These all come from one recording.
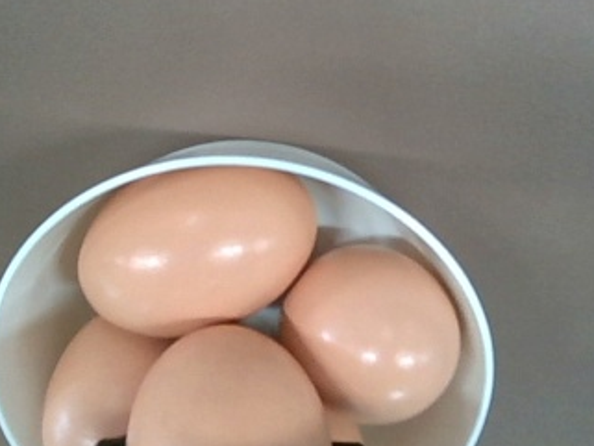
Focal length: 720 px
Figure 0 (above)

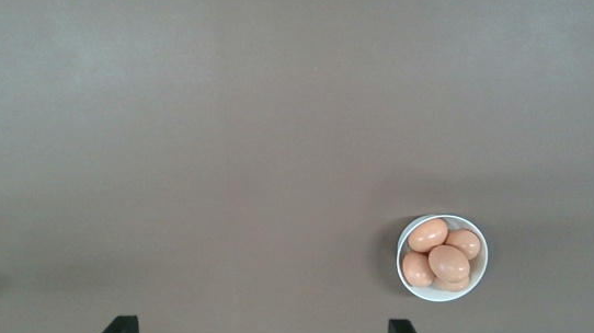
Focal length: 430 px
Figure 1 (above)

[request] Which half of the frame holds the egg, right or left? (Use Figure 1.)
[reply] right
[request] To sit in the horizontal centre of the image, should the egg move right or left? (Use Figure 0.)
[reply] right
